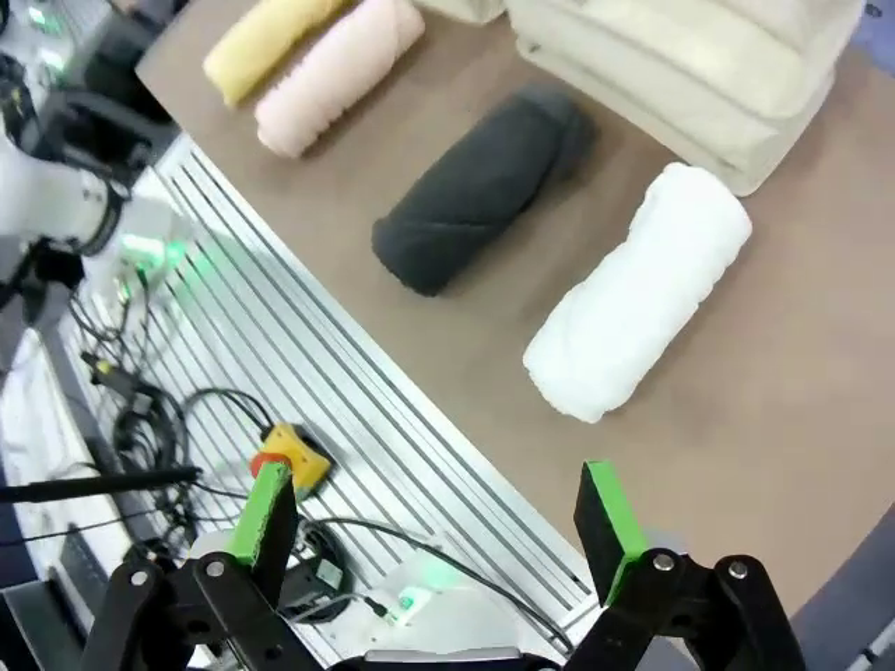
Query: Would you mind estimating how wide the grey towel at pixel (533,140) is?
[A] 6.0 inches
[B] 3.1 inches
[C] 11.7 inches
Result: B
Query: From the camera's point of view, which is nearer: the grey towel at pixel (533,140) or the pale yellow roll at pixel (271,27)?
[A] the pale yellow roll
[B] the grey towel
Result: B
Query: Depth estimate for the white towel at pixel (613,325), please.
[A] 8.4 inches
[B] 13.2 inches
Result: B
